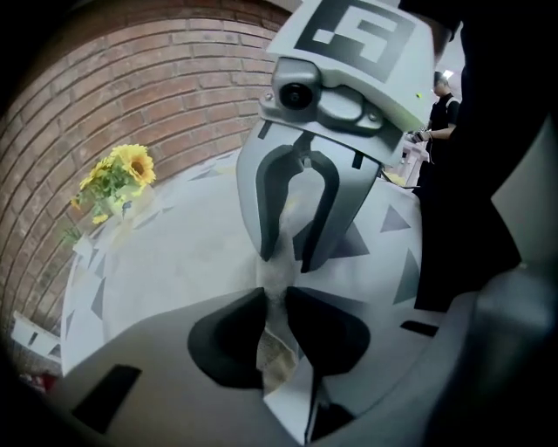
Does the towel located at x=193, y=237 lie beyond 40 centimetres of the camera? No
Depth comparison between pixel x=176, y=146 and pixel x=356, y=210: which is farther? Pixel x=176, y=146
From where this photo was taken, how far away is pixel x=311, y=262? Write numbers in words. Eleven centimetres
Say the depth of pixel x=299, y=140. Write numbers in words. Ten centimetres
Which sits in front relative to the camera, pixel x=171, y=196 or pixel x=333, y=192? Pixel x=333, y=192
Distance from the towel located at x=193, y=237 to pixel x=176, y=146? Write numbers in words. Thirty-seven centimetres
